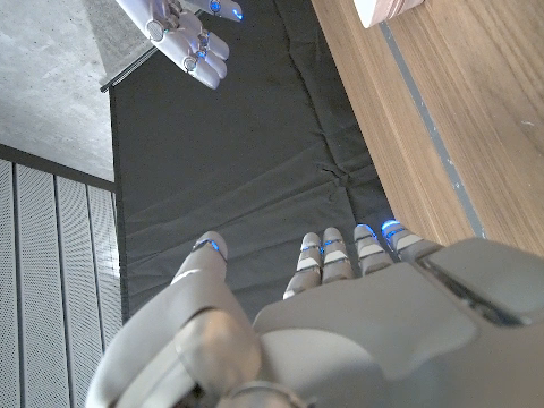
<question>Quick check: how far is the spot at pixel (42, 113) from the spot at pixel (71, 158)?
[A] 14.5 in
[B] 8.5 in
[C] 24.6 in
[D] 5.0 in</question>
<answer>[A]</answer>
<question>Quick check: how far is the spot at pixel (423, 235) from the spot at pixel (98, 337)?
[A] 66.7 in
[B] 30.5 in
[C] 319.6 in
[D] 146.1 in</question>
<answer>[A]</answer>
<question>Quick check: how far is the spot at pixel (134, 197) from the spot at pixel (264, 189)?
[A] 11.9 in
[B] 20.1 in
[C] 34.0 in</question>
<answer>[B]</answer>
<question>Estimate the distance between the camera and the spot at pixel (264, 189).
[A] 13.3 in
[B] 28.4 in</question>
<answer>[B]</answer>
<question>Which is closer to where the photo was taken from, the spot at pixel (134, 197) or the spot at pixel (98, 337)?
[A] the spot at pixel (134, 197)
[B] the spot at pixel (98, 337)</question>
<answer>[A]</answer>
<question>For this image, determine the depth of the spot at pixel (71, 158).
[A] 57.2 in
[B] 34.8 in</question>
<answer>[A]</answer>
